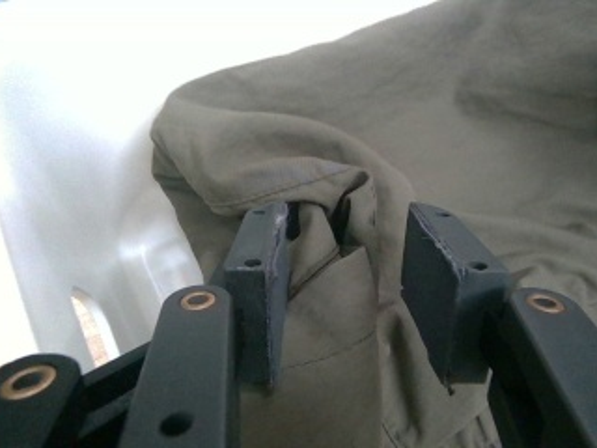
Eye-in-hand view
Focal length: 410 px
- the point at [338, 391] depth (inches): 3.5
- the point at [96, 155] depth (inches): 7.3
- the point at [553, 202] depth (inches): 6.6
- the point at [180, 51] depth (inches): 8.5
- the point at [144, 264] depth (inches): 6.5
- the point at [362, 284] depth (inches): 4.0
